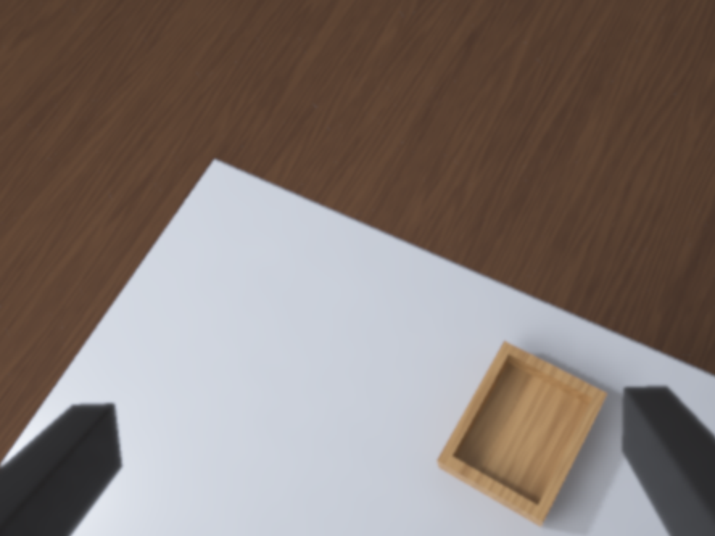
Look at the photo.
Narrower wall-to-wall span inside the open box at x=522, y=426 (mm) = 55
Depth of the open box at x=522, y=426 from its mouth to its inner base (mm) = 17
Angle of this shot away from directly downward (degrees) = 26
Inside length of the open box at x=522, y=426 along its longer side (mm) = 70
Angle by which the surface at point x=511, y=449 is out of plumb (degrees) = 90
